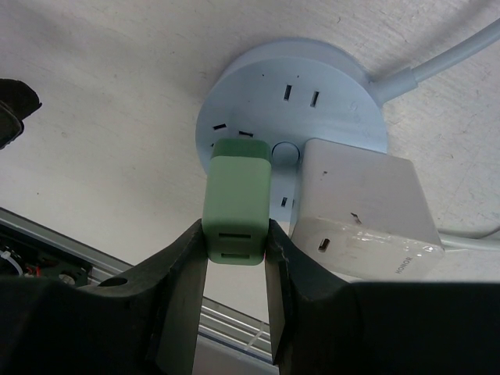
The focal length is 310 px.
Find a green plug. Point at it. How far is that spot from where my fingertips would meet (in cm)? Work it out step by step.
Where the fingertips would meet: pixel (237, 226), depth ≈ 14.9 cm
Green plug: pixel (235, 222), depth ≈ 11.7 cm
Forward = object depth − fingertip depth = 11.7 − 14.9 = -3.2 cm
Right of the fingertips ≈ 0.1 cm
Down from the fingertips ≈ -0.5 cm
Distance = √(forward² + right² + down²) = √((-3.2)² + 0.1² + (-0.5)²) = 3.2 cm
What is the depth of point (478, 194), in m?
0.185
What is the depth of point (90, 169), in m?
0.243
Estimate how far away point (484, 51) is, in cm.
13.9
